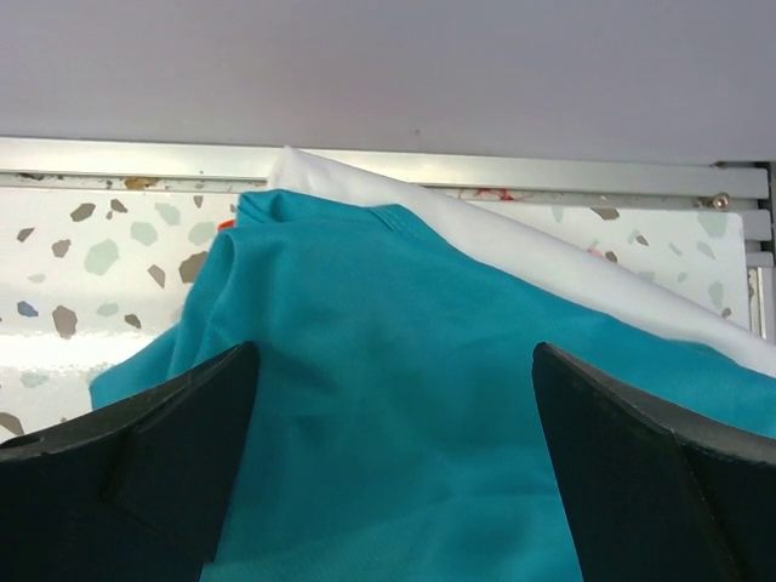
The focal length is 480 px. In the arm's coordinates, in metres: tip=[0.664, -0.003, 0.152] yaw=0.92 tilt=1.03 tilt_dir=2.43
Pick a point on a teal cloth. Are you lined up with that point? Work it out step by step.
Teal cloth: pixel (397, 466)
Where the gripper would land if lowered vertically: (388, 357)
Offset right in the image ≈ 0.003 m
Offset up in the image ≈ -0.038 m
Image right, in the arm's axes = (cos(yaw), sin(yaw)) = (cos(0.92), sin(0.92)) = (0.606, 0.796)
Image up, in the arm's axes = (-sin(yaw), cos(yaw)) = (-0.796, 0.606)
Move = offset right × image right + offset up × image up = 0.003 × (0.606, 0.796) + (-0.038) × (-0.796, 0.606) = (0.032, -0.021) m
Target = tip + move = (0.664, -0.003) + (0.032, -0.021) = (0.696, -0.024) m
Distance to move = √(0.032² + (-0.021)²) = 0.038 m
Lined up (within 0.02 m)? 0.038 ≥ 0.02, so no
